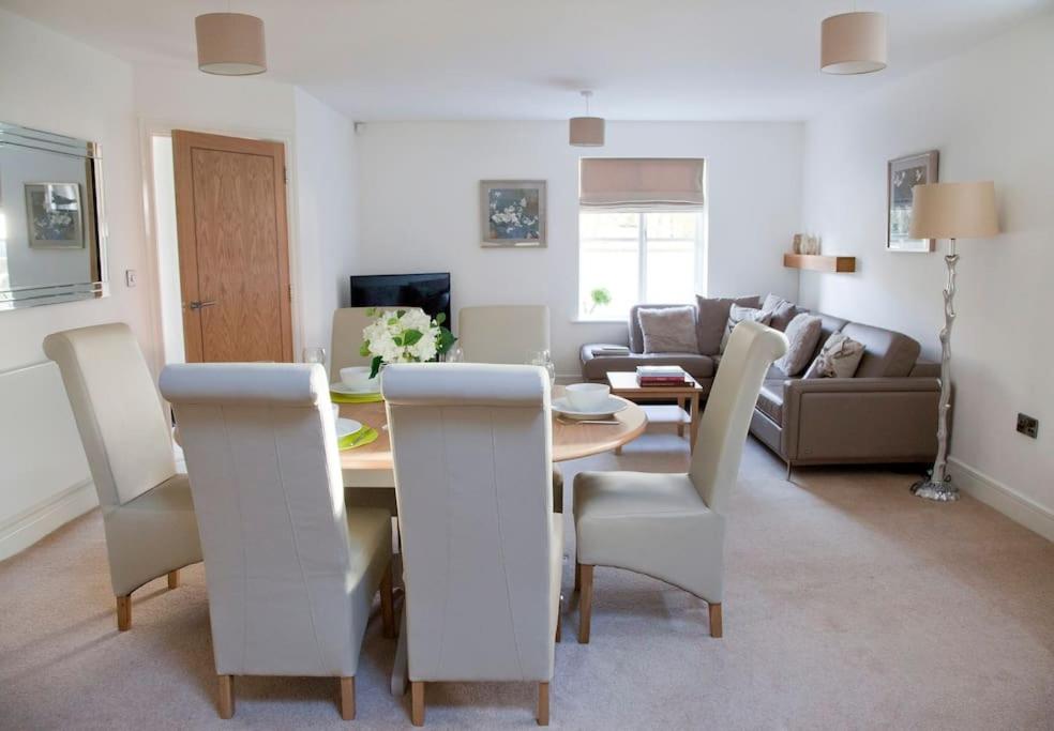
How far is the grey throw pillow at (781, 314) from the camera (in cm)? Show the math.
Edges: (763, 300), (795, 315)
True span ≈ 26.9 cm
Span in the image = sqrt((795 - 763)^2 + (315 - 300)^2) = 35 px
Focal length ≈ 860 px
Depth = focal length * true span / span in the image = 860 * 26.9 / 35 = 661.0 cm
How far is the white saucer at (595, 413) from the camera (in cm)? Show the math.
Edges: (552, 409), (627, 406)
True span ≈ 25.8 cm
Span in the image = sqrt((627 - 552)^2 + (409 - 406)^2) = 75 px
Depth = focal length * true span / span in the image = 860 * 25.8 / 75 = 295.8 cm
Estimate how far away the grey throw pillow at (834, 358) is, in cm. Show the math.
Edges: (804, 378), (863, 345)
True span ≈ 39.3 cm
Span in the image = sqrt((863 - 804)^2 + (378 - 345)^2) = 68 px
Depth = focal length * true span / span in the image = 860 * 39.3 / 68 = 497.0 cm
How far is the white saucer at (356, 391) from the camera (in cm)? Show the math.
Edges: (330, 389), (381, 388)
True span ≈ 20.3 cm
Span in the image = sqrt((381 - 330)^2 + (389 - 388)^2) = 51 px
Depth = focal length * true span / span in the image = 860 * 20.3 / 51 = 342.3 cm
